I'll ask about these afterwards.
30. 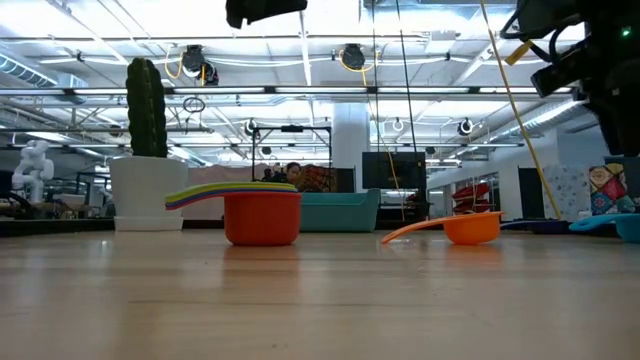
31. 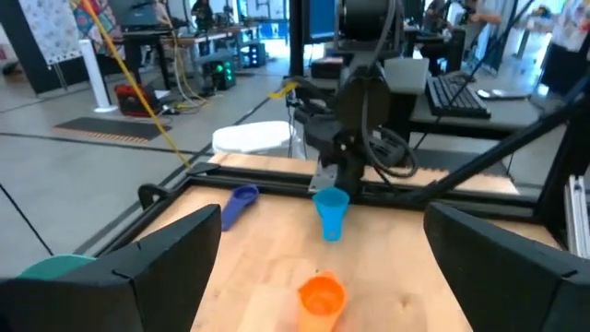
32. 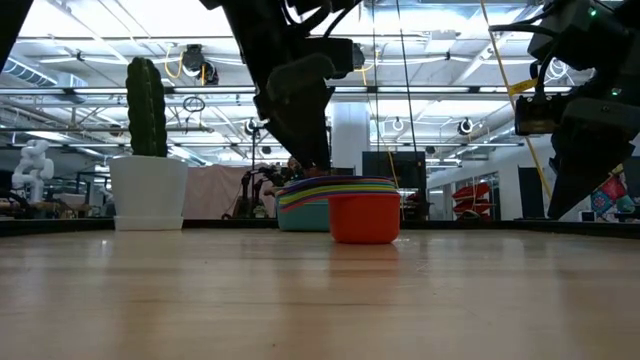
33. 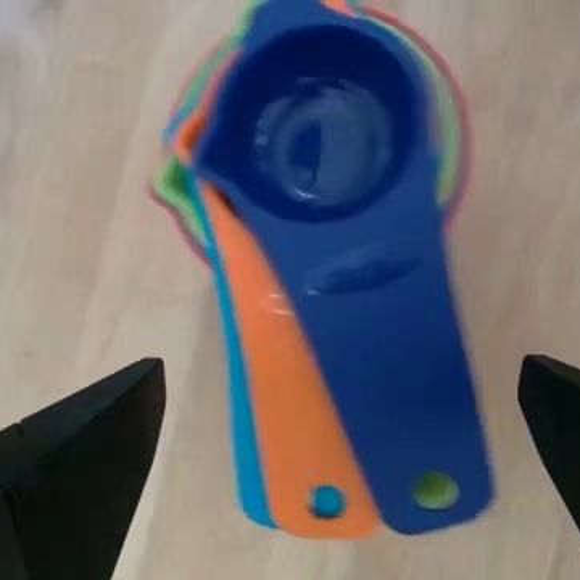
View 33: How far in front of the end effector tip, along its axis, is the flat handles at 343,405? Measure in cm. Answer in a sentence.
Depth-wise, along the approach, the flat handles at 343,405 lies in front of the fingers by 0.8 centimeters.
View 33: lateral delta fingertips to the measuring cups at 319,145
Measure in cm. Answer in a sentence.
Measured left/right from the fingertips, the measuring cups at 319,145 sits 0.5 centimeters to the left.
